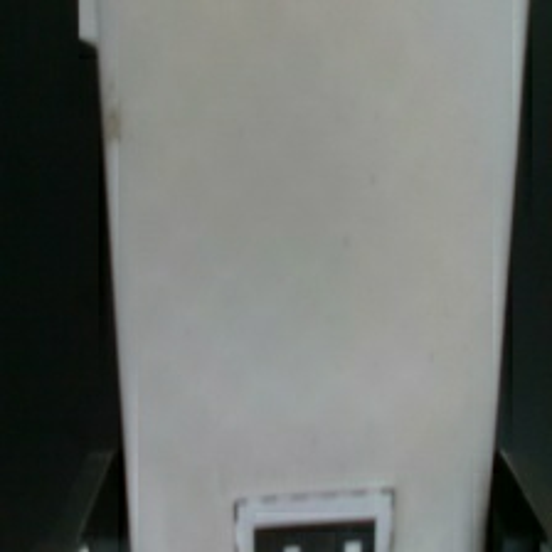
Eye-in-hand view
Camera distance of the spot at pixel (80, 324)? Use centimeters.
~22.4 centimeters
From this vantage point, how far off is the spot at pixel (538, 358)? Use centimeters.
~25.5 centimeters
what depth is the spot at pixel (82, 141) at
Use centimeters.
~21.3 centimeters
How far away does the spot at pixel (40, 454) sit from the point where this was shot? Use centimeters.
~23.0 centimeters
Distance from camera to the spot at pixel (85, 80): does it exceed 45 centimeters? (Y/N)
N
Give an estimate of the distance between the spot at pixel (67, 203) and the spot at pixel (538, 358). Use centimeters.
~29.4 centimeters
